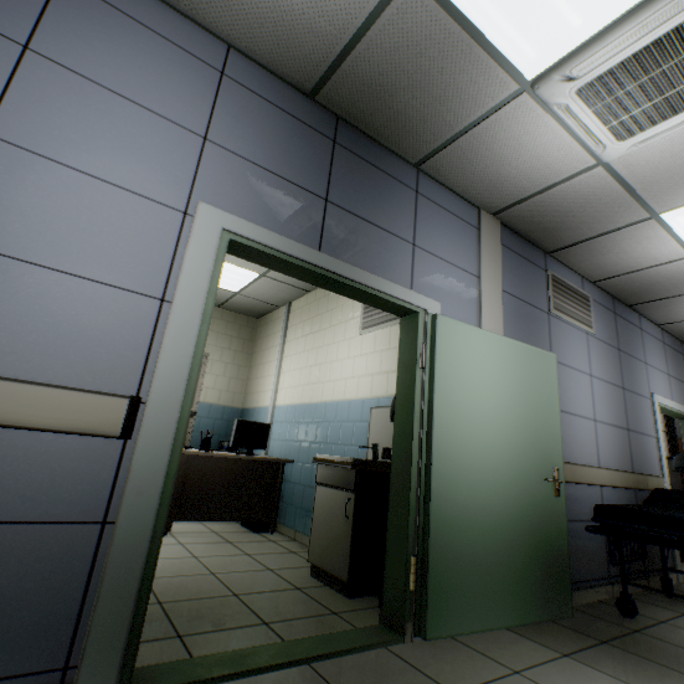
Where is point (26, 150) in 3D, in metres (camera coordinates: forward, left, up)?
(1.70, 1.37, 0.83)

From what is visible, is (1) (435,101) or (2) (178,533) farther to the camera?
(2) (178,533)

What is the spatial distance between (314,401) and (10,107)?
405 centimetres

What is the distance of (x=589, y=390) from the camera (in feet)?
14.1

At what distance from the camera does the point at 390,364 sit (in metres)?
4.10

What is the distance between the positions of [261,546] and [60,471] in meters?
3.14

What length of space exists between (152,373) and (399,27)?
2.27m

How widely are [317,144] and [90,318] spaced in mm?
1798

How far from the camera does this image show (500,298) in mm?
3556

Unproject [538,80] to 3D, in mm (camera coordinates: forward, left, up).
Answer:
(2336, -1200, 1604)

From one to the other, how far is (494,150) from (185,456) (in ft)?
14.1

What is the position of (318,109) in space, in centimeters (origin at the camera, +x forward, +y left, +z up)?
(271, 16, 163)

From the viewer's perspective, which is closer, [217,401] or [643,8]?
[643,8]

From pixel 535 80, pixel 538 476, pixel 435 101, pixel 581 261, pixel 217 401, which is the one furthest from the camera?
pixel 217 401

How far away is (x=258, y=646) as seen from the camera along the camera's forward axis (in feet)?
6.96

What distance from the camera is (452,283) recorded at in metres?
3.24

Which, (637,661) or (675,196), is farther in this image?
(675,196)

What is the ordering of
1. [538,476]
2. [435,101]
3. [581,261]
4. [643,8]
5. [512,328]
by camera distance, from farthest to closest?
[581,261] > [512,328] > [538,476] > [435,101] > [643,8]

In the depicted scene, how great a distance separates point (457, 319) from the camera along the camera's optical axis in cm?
320

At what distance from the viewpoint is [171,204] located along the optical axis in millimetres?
2027

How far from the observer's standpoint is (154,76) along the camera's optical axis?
2.08 meters

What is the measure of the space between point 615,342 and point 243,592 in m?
4.90

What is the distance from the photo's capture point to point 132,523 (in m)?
1.70
